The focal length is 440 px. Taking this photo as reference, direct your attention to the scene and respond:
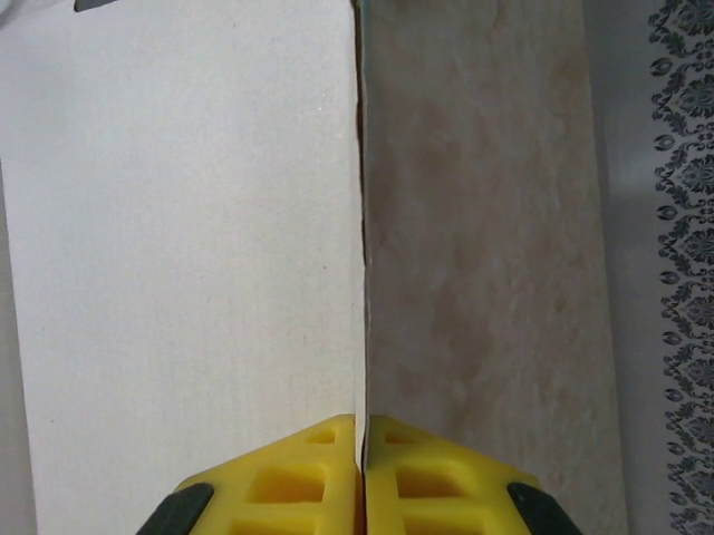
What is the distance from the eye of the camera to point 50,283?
166mm

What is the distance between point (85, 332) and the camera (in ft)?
0.545

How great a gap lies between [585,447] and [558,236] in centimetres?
20.5

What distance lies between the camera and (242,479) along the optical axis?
0.065m

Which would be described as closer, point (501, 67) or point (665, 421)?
point (501, 67)

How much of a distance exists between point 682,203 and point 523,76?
0.601ft

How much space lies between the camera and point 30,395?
163mm

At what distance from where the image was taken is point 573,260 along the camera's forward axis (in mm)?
368

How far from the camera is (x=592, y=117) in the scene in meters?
0.378

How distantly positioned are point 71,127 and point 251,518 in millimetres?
165

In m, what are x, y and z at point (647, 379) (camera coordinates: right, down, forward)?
(0.288, 0.106, 0.430)

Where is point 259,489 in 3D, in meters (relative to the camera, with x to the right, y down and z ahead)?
(-0.015, 0.034, 0.067)

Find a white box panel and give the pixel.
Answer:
[190,245]

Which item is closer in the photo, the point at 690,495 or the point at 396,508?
the point at 396,508

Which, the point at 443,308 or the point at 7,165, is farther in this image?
the point at 443,308

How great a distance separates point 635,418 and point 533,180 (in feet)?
0.976

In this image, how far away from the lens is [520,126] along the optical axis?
1.023 ft

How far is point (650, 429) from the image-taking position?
1.451 ft
